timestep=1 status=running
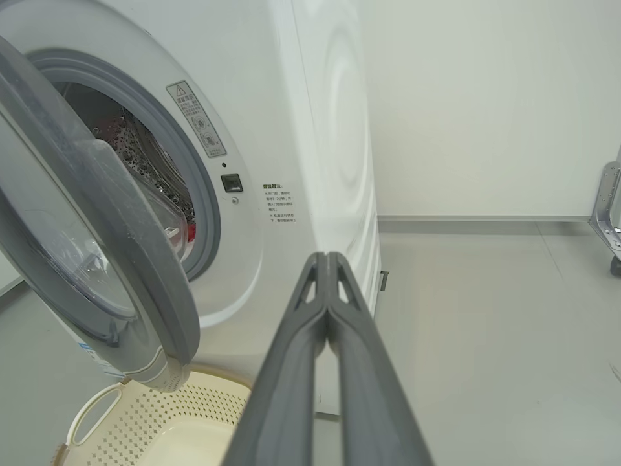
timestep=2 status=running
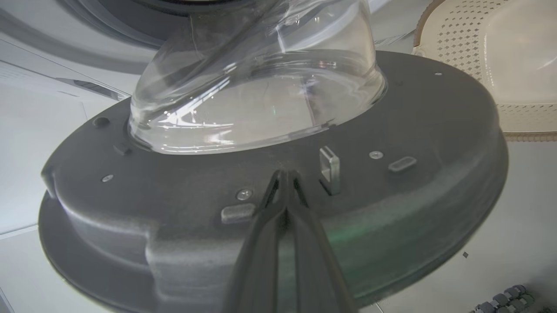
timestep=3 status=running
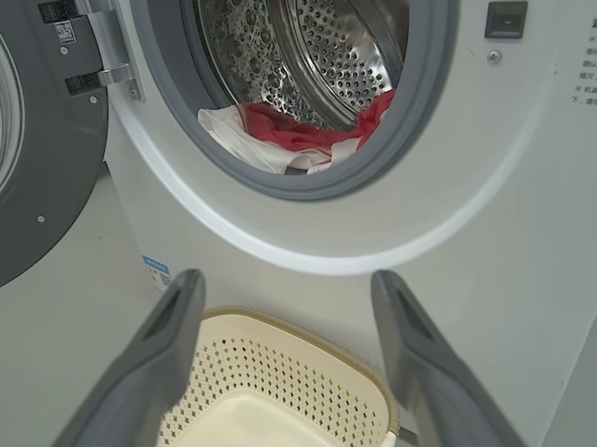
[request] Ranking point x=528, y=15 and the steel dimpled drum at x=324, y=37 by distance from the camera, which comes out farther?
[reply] the steel dimpled drum at x=324, y=37
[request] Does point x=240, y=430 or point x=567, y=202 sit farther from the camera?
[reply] point x=240, y=430
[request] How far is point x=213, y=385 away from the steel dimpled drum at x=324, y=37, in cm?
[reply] about 52.4 centimeters
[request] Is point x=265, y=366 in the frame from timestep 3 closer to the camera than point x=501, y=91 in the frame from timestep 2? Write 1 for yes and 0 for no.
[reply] 0
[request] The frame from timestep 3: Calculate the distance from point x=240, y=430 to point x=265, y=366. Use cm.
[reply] about 8.5 centimeters
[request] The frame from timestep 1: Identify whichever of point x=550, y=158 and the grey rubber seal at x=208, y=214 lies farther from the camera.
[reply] point x=550, y=158
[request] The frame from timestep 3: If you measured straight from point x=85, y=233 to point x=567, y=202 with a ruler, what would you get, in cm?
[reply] about 101.1 centimeters
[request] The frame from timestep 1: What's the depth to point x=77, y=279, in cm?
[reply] about 46.9 centimeters
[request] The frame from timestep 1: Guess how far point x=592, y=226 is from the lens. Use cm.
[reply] about 79.4 centimeters
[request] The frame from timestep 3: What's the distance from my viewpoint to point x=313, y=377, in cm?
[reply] about 46.4 centimeters
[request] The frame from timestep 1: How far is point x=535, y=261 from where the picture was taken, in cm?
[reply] about 78.9 centimeters
